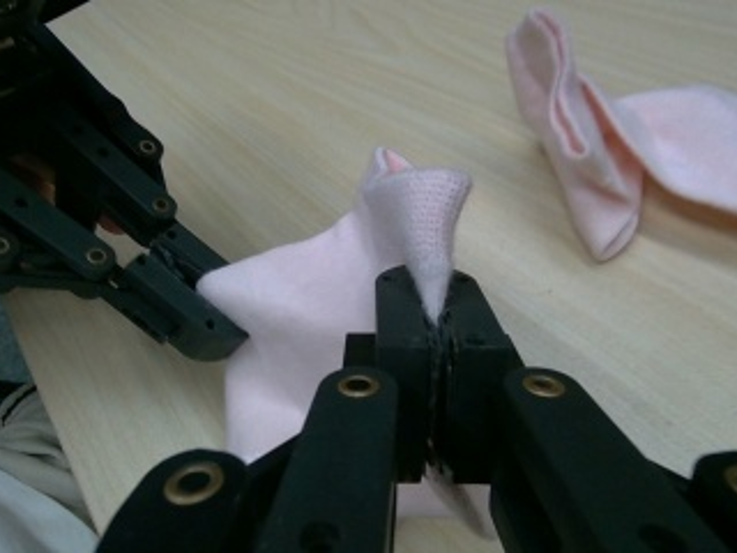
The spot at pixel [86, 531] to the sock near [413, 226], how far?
Approximately 0.199 meters.

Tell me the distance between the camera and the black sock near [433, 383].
I can't tell, because I don't see any black sock.

